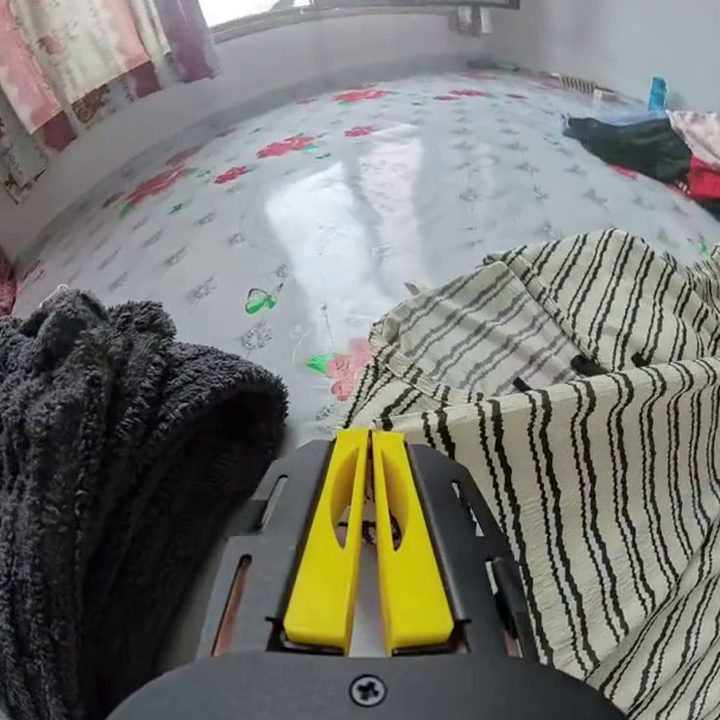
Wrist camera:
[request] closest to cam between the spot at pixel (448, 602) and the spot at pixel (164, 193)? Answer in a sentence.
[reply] Weighing the spot at pixel (448, 602) against the spot at pixel (164, 193) for camera distance, the nearer is the spot at pixel (448, 602).
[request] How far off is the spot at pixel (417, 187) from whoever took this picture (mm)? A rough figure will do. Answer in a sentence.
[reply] From the look of it, the spot at pixel (417, 187) is 446 millimetres from the camera.
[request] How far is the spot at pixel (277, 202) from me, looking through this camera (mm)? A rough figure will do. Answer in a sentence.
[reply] The estimated depth of the spot at pixel (277, 202) from the camera is 475 millimetres.
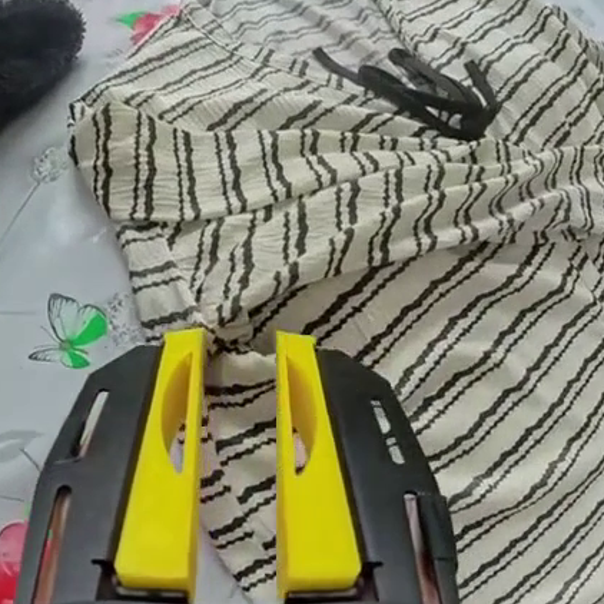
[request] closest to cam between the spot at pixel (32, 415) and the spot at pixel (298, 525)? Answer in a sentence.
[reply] Weighing the spot at pixel (32, 415) against the spot at pixel (298, 525) for camera distance, the nearer is the spot at pixel (298, 525).
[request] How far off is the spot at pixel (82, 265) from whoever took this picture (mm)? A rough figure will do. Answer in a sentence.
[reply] From the look of it, the spot at pixel (82, 265) is 199 millimetres from the camera.
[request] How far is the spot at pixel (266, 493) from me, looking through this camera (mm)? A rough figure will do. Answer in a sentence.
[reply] The estimated depth of the spot at pixel (266, 493) from the camera is 168 millimetres.
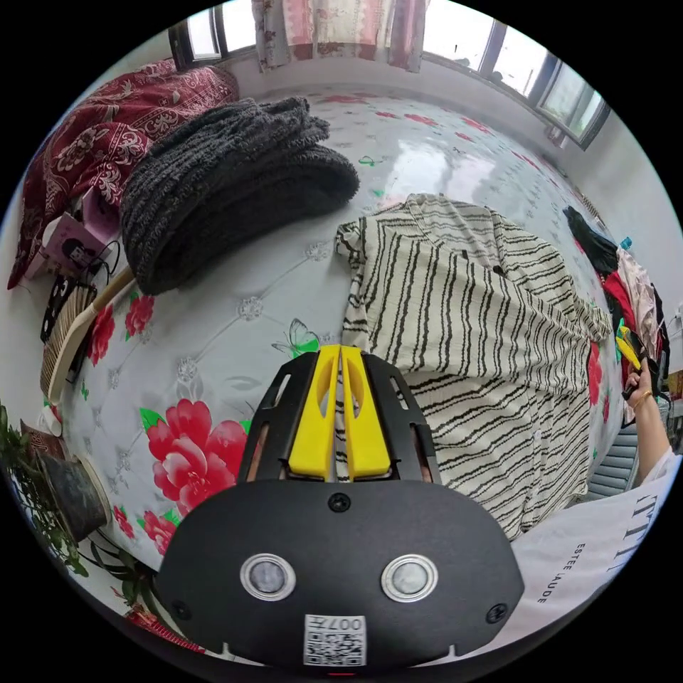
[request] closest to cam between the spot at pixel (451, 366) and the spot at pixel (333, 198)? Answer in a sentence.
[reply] Weighing the spot at pixel (451, 366) against the spot at pixel (333, 198) for camera distance, the nearer is the spot at pixel (451, 366).
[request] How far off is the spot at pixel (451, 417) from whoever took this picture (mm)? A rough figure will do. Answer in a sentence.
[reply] From the look of it, the spot at pixel (451, 417) is 186 millimetres from the camera.
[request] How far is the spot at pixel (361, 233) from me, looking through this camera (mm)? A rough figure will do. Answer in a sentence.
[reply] The estimated depth of the spot at pixel (361, 233) from the camera is 199 millimetres.
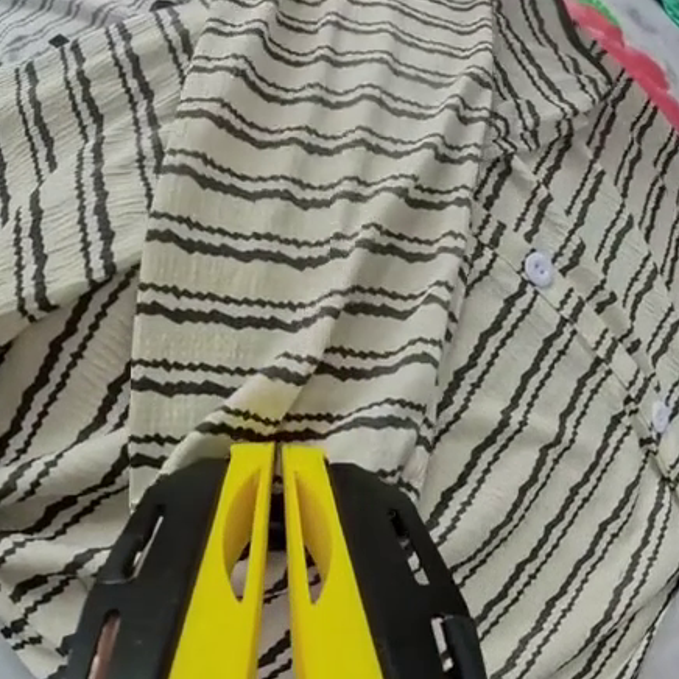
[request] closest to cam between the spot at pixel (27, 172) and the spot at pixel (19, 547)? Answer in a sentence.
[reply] Weighing the spot at pixel (27, 172) against the spot at pixel (19, 547) for camera distance, the nearer is the spot at pixel (19, 547).
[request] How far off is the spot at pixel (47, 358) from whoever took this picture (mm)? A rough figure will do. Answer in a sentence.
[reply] From the look of it, the spot at pixel (47, 358) is 133 millimetres from the camera.
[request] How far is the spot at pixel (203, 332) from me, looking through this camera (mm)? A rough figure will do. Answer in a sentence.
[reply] The estimated depth of the spot at pixel (203, 332) from the camera is 143 millimetres.
